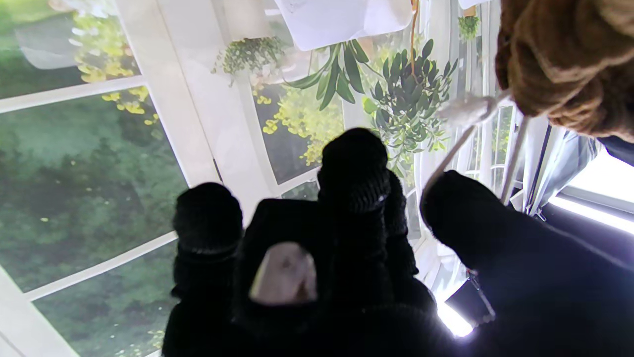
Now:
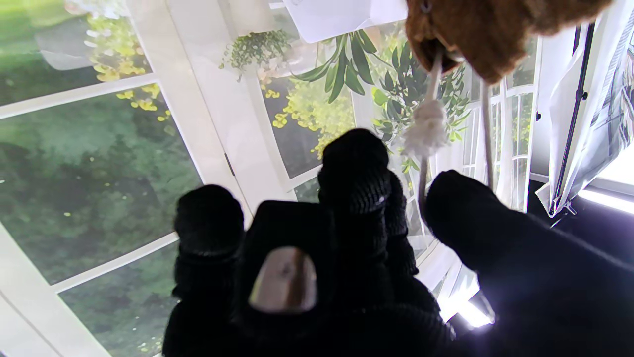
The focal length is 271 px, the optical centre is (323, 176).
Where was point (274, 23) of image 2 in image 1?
[269, 29]
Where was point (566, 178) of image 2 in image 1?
[538, 187]
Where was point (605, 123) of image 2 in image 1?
[576, 135]
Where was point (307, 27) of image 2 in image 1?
[301, 35]
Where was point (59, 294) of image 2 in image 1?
[33, 302]
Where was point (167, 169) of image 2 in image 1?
[153, 174]
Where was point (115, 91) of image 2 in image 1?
[100, 93]
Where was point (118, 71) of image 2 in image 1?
[104, 72]
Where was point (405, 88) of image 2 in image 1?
[394, 98]
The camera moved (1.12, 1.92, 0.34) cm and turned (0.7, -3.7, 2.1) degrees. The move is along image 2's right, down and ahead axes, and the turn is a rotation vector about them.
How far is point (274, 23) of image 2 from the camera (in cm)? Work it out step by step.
Match in image 1: (269, 29)
Lens distortion: small
Corrected for the turn = (269, 29) rotated by (-0.7, 3.7, -2.1) degrees = (282, 37)
Parallax in y = 37 - 23 = 14 px
Pixels from centre = 37 - 176 = -139 px
Depth = (focal length · move down - pixels from centre · move ahead) / parallax = (271 · 1.92 - (-139) · 0.34) / 14 = (520.32 - (-47.26)) / 14 = 567.58 / 14 = 40.5 cm
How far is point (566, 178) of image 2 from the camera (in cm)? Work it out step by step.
Match in image 1: (538, 187)
Lens distortion: small
Corrected for the turn = (538, 187) rotated by (-0.7, 3.7, -2.1) degrees = (569, 182)
Parallax in y = 182 - 178 = 4 px, too small to triangulate
Depth by eye ≈ 100.2 cm
